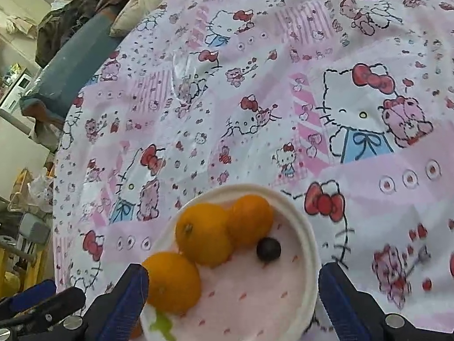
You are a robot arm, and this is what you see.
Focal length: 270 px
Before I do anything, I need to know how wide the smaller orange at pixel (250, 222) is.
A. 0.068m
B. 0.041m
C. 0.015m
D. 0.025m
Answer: B. 0.041m
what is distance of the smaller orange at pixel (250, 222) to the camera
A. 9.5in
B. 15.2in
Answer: A. 9.5in
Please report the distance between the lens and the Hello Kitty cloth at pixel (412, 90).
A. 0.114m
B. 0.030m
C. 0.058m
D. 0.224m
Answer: D. 0.224m
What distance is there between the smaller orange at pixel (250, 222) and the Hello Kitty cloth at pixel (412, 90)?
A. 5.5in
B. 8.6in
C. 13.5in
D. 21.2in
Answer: B. 8.6in
